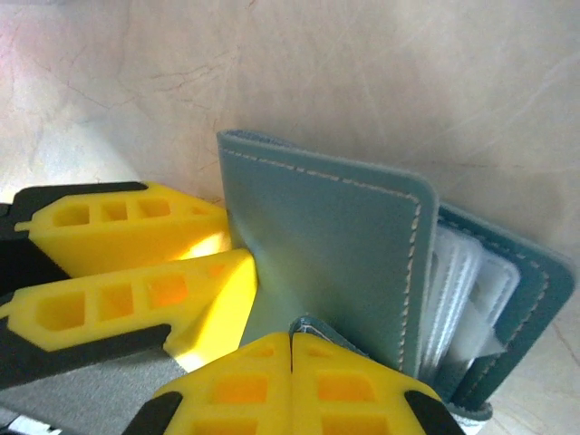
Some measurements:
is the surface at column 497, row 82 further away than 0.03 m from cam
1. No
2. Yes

2.

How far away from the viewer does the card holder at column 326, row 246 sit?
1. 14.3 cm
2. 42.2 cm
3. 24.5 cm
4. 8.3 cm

4.

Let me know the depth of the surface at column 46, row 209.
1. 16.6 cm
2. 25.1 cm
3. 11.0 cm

3.

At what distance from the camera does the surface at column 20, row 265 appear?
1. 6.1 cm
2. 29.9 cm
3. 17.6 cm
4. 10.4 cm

4.

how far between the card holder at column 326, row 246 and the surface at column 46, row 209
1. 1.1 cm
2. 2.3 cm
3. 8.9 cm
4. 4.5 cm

3.

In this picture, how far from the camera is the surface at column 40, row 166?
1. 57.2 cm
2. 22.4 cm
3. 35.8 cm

2.

